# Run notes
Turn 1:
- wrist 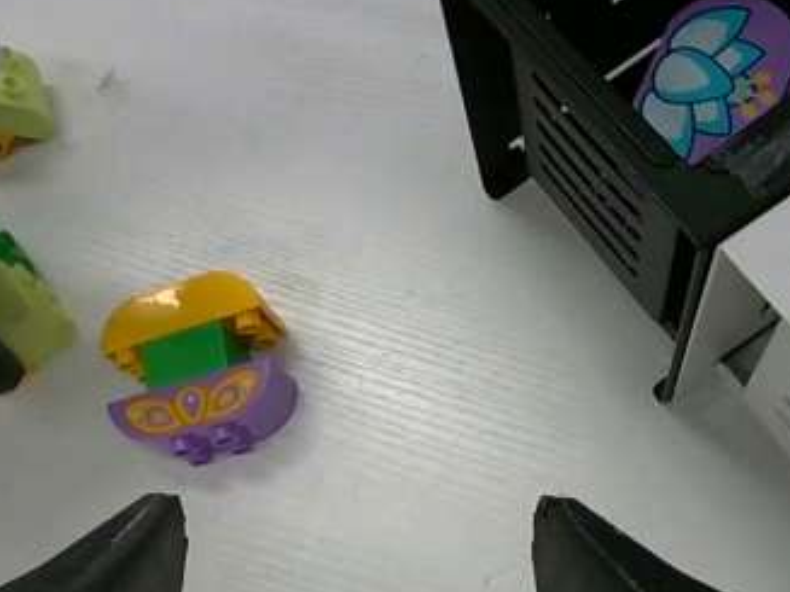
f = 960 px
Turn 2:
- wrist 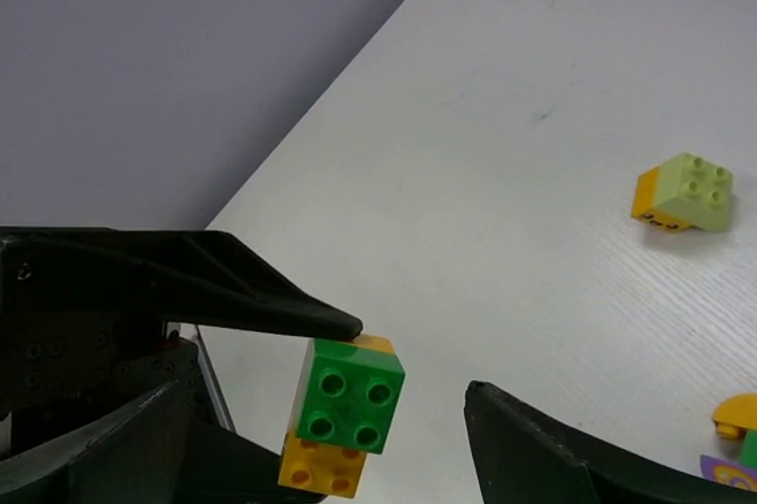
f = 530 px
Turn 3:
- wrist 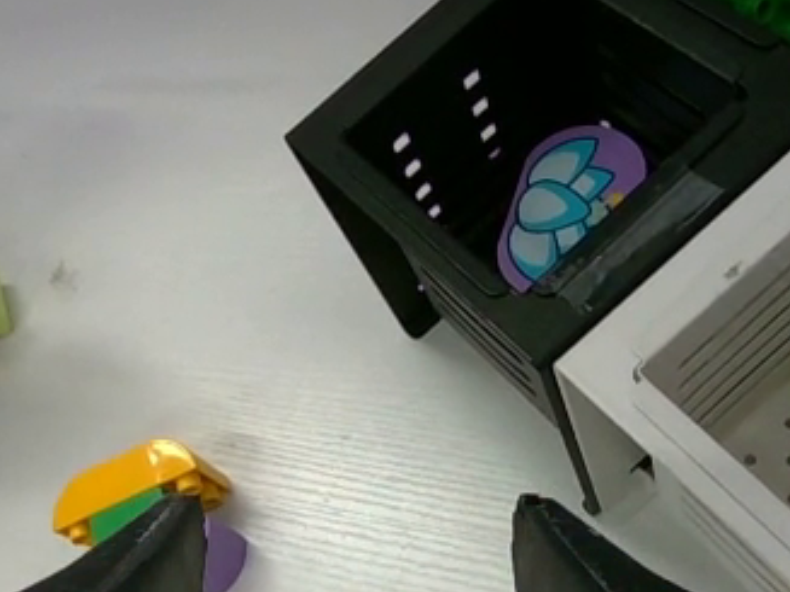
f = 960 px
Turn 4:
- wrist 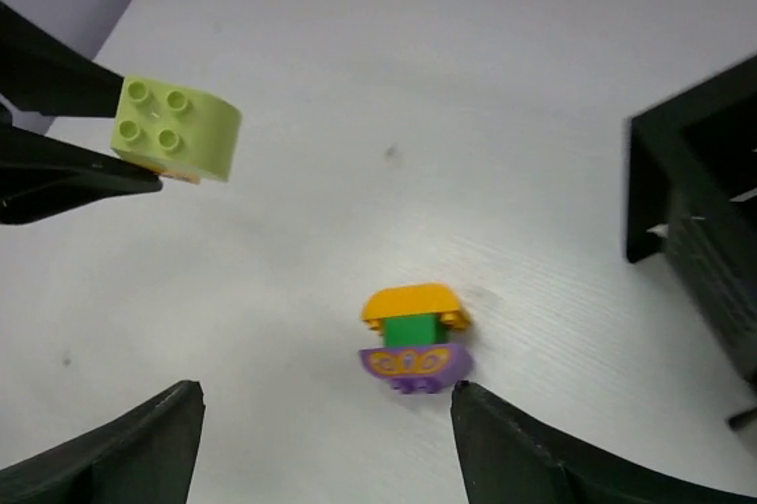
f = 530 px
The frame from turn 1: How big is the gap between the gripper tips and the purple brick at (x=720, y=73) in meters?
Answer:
It's 0.194 m.
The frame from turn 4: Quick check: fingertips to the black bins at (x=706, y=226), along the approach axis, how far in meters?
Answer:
That'd be 0.058 m.
